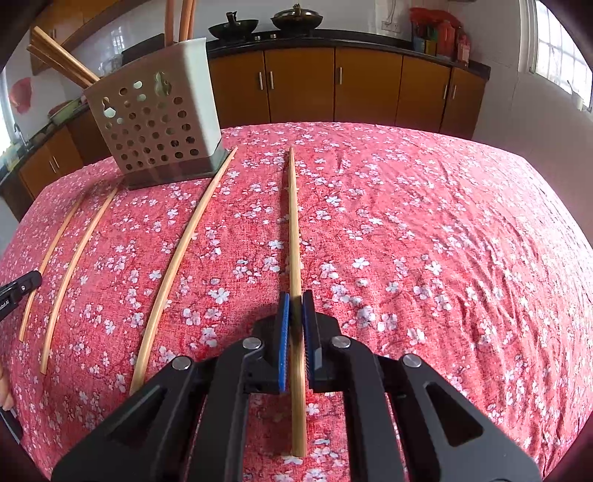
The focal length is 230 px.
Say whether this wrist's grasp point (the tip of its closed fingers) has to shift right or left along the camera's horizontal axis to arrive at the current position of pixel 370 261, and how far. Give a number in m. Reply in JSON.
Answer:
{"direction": "right", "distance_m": 0.050}

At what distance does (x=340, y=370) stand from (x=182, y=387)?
5.0 centimetres

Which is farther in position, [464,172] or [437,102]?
[437,102]

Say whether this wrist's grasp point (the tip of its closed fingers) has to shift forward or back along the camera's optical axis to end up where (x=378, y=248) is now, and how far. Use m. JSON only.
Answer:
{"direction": "forward", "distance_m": 0.029}

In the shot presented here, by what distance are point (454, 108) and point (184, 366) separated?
1864mm

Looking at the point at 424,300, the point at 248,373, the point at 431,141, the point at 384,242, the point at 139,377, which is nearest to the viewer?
the point at 248,373

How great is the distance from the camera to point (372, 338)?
0.116 metres

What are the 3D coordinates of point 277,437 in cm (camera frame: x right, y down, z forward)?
(-1.0, 9.9, 8.3)

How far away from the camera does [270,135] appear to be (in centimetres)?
28.6

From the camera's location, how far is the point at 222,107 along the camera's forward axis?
113.7cm

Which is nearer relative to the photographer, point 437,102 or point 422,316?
point 422,316

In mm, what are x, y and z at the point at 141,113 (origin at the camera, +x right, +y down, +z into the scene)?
(-150, -124, 158)

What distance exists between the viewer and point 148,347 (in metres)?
0.110

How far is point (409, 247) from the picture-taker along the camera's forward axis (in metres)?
0.158

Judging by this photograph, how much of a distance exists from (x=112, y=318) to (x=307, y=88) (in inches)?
53.75

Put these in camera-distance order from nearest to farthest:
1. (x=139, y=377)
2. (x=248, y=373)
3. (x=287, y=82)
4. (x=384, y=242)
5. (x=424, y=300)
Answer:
1. (x=248, y=373)
2. (x=139, y=377)
3. (x=424, y=300)
4. (x=384, y=242)
5. (x=287, y=82)

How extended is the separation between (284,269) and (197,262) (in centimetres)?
6.5

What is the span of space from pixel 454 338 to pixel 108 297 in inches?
9.92

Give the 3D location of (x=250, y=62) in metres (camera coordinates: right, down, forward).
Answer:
(-0.247, -0.967, 0.949)

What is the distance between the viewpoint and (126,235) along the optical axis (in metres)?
0.177

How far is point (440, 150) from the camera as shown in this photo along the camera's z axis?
272mm

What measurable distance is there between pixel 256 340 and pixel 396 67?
1526mm

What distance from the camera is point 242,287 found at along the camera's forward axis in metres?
0.142

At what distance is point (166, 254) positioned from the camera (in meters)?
0.161

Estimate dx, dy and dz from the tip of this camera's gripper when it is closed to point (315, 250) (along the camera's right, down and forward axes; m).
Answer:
(0.013, -0.030, 0.030)

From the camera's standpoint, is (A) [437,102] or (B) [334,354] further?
(A) [437,102]

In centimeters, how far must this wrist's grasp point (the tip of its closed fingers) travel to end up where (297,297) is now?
0.4
